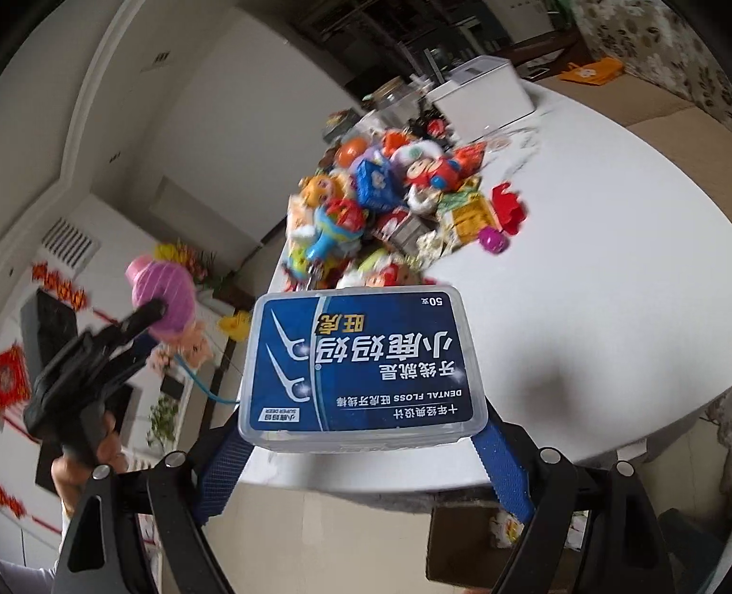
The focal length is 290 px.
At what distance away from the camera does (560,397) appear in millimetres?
174

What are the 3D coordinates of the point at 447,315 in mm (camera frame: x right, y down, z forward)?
(30, 7, 105)

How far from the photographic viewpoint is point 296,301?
4.38 inches

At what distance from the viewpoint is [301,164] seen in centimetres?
331.4

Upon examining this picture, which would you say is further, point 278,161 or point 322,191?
point 278,161

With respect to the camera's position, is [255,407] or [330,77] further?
[330,77]

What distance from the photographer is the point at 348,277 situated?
401mm

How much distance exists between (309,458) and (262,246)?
4.295 metres

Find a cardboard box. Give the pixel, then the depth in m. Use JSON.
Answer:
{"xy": [476, 539], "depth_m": 0.532}

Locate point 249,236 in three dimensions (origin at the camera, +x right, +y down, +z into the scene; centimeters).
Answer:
(-172.5, -92.6, 407.6)

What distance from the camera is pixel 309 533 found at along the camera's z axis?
1.018 meters

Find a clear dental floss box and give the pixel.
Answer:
(361,368)

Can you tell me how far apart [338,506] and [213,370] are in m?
2.145

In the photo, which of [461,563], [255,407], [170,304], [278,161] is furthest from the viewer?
[278,161]

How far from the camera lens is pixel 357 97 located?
2.856m

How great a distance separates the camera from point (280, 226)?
3.989 m

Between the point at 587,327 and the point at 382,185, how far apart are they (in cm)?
30.6

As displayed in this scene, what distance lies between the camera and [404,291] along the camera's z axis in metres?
0.112

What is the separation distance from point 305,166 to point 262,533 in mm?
3672
